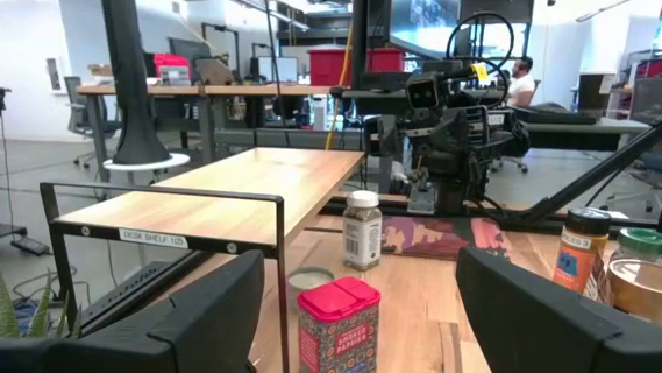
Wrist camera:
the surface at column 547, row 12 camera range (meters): 4.261
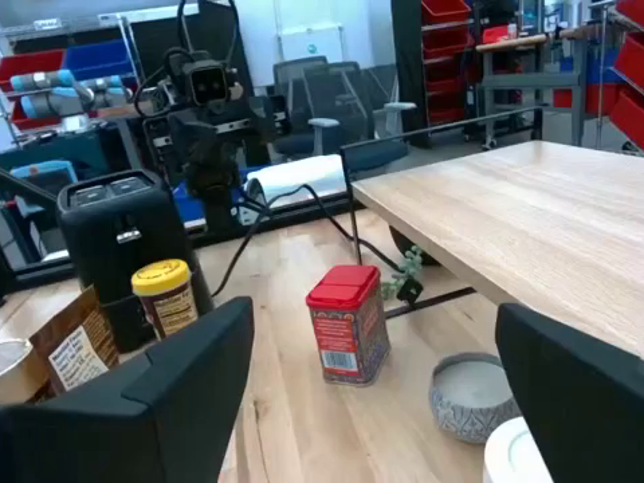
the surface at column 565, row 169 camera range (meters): 0.320
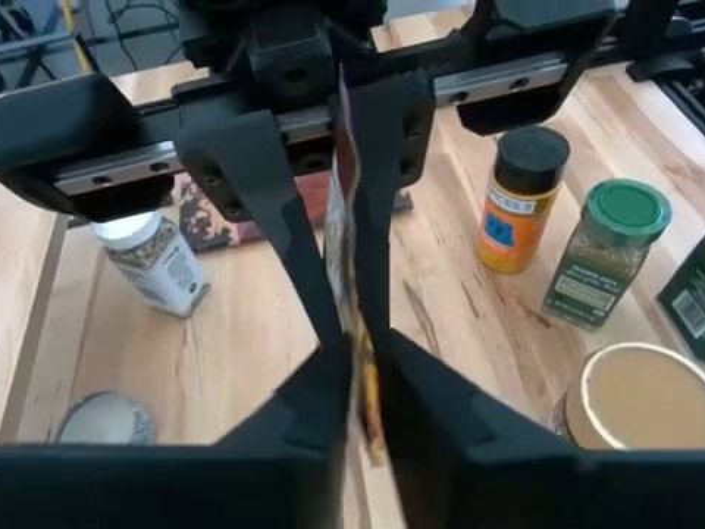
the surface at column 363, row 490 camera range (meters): 0.302
